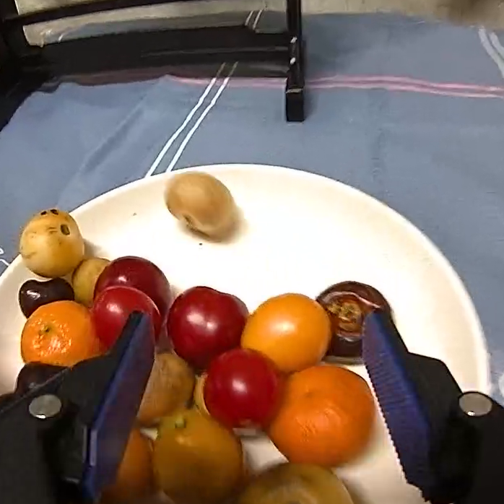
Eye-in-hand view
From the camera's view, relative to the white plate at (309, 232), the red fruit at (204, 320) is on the left.
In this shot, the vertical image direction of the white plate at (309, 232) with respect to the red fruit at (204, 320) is up.
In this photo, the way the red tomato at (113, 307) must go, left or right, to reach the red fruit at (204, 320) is right.
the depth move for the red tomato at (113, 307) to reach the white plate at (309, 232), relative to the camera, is farther
